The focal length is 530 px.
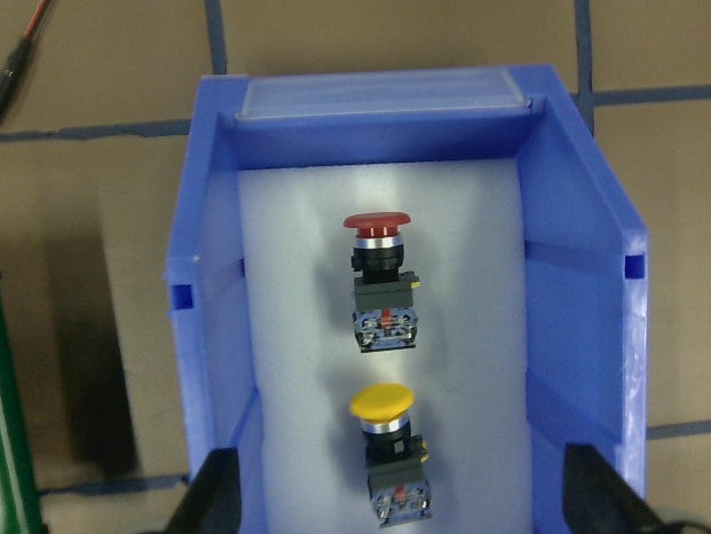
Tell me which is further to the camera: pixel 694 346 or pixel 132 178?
pixel 694 346

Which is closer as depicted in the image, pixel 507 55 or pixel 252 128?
pixel 252 128

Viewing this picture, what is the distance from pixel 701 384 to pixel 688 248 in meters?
0.100

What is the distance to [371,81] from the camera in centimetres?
29.9

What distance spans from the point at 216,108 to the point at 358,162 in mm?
88

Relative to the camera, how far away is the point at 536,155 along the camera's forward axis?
303 mm

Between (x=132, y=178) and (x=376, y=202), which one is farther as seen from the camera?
(x=132, y=178)

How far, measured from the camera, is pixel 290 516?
343mm

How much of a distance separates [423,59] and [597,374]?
0.221m

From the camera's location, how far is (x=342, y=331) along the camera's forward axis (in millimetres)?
332

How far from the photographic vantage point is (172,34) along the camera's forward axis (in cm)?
33.9

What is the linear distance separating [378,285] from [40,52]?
260 millimetres

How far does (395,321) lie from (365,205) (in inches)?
2.94

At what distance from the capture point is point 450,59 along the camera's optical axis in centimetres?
34.9

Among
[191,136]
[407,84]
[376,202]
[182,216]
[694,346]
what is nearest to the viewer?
[182,216]

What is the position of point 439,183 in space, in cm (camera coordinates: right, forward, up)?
(5.1, 32.7, 5.1)

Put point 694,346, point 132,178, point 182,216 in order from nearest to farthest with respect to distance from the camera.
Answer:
point 182,216 < point 132,178 < point 694,346

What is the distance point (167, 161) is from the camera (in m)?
0.347

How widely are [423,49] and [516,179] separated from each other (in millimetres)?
106

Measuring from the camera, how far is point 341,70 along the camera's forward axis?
13.63 inches

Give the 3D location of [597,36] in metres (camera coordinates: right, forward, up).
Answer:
(0.161, 0.352, 0.154)

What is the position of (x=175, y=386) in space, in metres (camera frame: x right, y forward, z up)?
(-0.122, 0.364, -0.082)

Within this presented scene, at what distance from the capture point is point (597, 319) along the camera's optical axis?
0.253 metres
